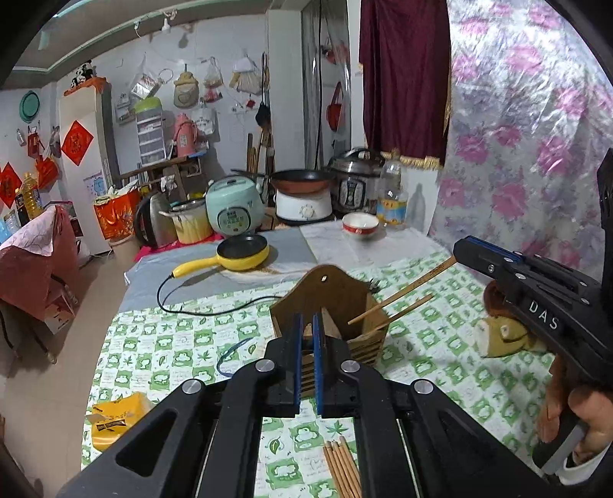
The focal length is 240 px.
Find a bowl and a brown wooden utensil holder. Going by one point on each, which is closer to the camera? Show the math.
Bowl: at (360, 225), depth ≈ 73.7 cm
Brown wooden utensil holder: at (337, 294), depth ≈ 31.2 cm
Compare the depths: 31.2 < 73.7
Answer: brown wooden utensil holder
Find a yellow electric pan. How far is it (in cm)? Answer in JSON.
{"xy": [241, 256], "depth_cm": 61.6}
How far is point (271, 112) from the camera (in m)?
1.824
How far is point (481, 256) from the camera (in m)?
0.129
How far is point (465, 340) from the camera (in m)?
0.383
